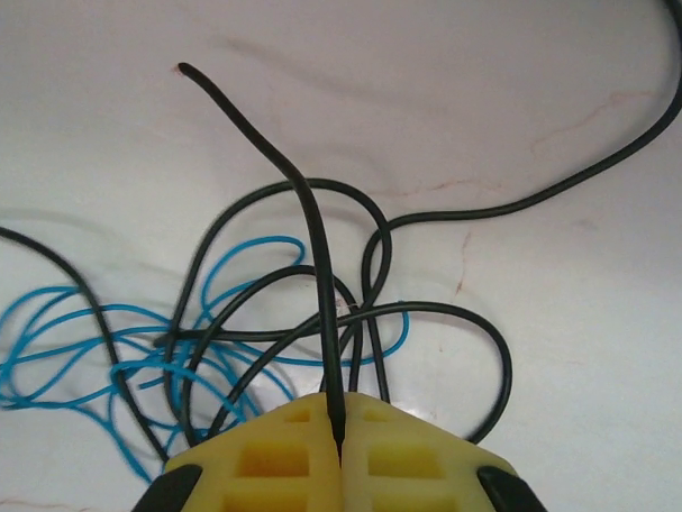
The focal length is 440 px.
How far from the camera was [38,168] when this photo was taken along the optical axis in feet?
0.483

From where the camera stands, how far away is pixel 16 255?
0.153 metres

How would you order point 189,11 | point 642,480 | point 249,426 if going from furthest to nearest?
point 642,480 > point 189,11 > point 249,426

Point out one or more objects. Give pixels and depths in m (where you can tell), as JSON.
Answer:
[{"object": "table", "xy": [538, 104], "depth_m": 0.138}, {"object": "blue cable", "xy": [79, 349]}]

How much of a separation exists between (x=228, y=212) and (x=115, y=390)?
8.0cm

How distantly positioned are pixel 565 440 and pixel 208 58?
0.589ft

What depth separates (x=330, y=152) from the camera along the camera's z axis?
0.143 meters

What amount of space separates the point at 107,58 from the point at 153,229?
2.22 inches

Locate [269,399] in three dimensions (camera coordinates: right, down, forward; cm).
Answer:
(-2.6, 5.2, 15.9)

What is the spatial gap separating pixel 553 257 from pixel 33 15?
0.609ft

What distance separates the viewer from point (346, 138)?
142 millimetres

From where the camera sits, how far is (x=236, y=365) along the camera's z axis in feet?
0.512

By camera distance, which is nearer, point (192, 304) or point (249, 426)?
point (249, 426)

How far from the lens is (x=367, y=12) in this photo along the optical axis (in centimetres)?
13.5

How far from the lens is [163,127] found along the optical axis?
14.4 cm

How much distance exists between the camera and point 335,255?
149 millimetres

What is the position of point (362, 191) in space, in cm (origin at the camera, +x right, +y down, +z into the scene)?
(0.7, -2.1, 14.4)

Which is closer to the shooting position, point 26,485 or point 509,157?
point 509,157
